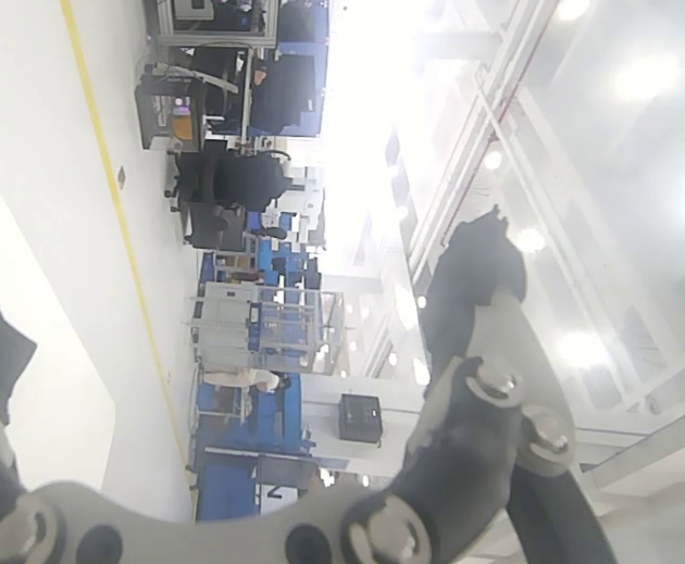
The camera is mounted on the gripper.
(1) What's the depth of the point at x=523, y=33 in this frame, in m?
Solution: 5.92 metres.
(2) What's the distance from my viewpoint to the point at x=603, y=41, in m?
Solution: 5.10 metres.
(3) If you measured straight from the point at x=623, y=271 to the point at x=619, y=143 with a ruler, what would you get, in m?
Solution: 1.16 metres.
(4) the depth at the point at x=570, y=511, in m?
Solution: 0.10 metres.
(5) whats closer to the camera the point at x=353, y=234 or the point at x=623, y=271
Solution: The point at x=623, y=271.
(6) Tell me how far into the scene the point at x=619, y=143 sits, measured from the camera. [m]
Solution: 5.13 metres.
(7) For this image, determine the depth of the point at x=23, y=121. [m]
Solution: 1.46 metres.
